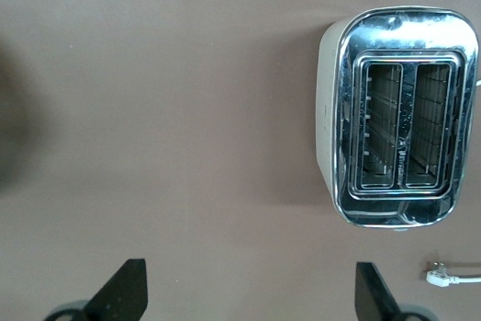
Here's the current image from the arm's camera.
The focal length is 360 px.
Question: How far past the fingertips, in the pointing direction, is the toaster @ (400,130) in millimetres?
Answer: ~238 millimetres.

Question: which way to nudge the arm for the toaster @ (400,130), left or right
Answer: Right.

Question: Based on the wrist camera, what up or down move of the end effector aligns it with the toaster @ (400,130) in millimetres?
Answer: Up: 43 millimetres.

